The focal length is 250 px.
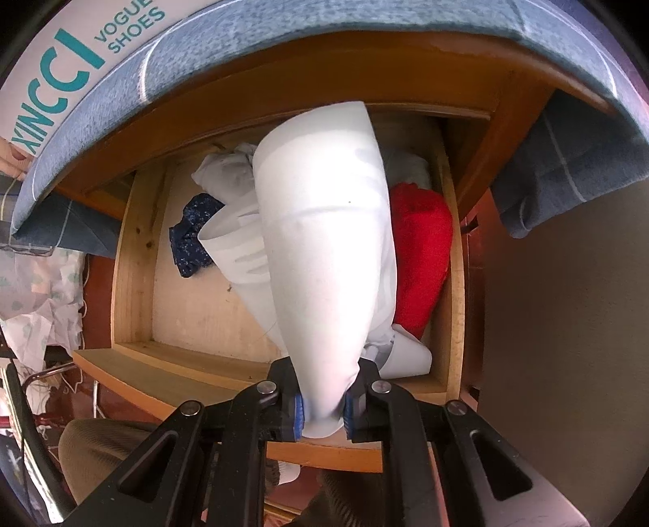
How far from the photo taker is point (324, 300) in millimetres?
80

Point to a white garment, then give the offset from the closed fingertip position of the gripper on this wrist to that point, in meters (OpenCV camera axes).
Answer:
(324,251), offset (-0.001, -0.043, -0.051)

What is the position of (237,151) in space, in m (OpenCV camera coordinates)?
(-0.107, -0.152, 0.269)

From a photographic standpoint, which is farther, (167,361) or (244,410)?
(167,361)

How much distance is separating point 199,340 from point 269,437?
24.6cm

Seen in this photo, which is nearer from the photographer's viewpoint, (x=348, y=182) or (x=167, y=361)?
(x=348, y=182)

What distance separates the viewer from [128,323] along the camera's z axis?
0.249 meters

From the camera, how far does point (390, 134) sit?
9.92 inches

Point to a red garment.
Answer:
[422, 259]

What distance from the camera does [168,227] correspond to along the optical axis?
1.000 ft

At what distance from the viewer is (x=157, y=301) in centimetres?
29.2

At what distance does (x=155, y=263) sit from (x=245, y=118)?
0.893ft

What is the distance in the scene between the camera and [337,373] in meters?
0.080

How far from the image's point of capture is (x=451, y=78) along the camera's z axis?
0.084 m

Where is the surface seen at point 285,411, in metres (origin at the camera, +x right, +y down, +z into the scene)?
(-0.012, 0.045, 0.072)

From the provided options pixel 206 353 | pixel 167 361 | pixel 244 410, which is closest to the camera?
pixel 244 410

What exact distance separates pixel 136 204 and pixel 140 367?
21.6 cm

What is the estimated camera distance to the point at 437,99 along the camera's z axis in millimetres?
102

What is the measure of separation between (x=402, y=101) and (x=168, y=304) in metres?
0.337

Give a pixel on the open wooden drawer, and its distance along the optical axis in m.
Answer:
(134, 259), 0.265 m
